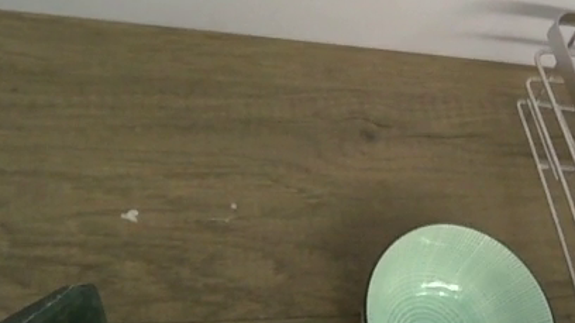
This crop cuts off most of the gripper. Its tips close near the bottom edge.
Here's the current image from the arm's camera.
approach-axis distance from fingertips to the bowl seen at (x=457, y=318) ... 0.185 m
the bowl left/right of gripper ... right
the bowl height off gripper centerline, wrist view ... down: 0.186 m
